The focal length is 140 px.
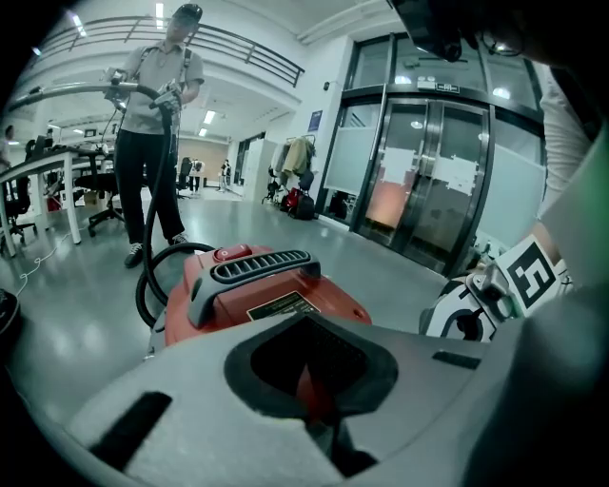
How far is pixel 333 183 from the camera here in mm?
2767

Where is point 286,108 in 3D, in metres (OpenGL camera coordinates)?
(-0.415, 3.281, -2.758)

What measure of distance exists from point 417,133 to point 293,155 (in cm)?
204.7

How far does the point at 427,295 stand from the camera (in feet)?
3.352

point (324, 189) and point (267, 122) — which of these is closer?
point (324, 189)

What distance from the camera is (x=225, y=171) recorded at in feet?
18.552

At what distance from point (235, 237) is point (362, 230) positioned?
2.040m

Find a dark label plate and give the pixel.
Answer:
[284,307]

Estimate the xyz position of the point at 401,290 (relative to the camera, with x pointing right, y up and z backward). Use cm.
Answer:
(81.4, -40.9, -103.1)

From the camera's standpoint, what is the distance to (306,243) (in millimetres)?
1579

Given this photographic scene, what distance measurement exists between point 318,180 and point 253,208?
1.439 metres

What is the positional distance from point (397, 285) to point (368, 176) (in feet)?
6.006

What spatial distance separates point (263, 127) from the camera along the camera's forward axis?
4282 millimetres

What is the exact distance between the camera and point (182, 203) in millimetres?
2082

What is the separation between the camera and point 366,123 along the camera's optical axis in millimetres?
2067

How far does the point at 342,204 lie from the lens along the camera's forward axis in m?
2.753

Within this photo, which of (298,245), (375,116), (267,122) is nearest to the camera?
(298,245)

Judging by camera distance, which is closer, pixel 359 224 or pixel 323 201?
pixel 359 224
